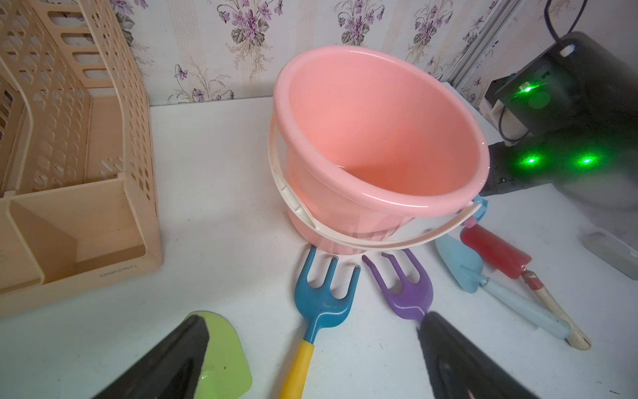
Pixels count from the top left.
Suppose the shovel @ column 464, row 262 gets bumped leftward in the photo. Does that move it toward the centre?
yes
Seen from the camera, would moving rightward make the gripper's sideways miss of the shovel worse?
no
